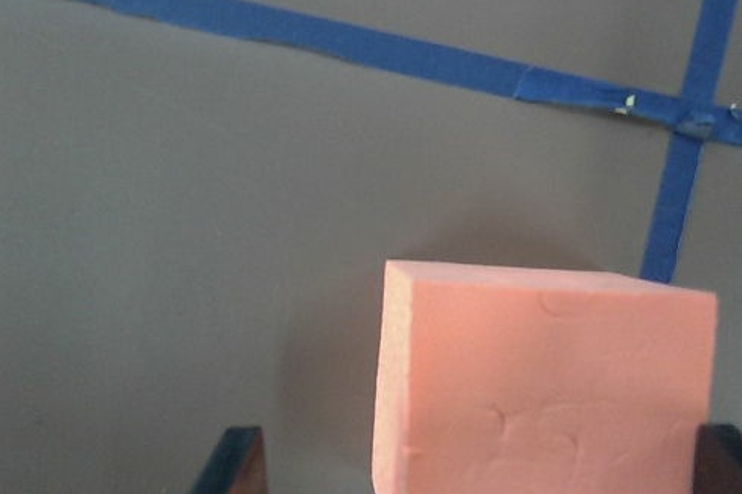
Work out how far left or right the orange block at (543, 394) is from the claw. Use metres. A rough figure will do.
Best guess: 0.01 metres right.
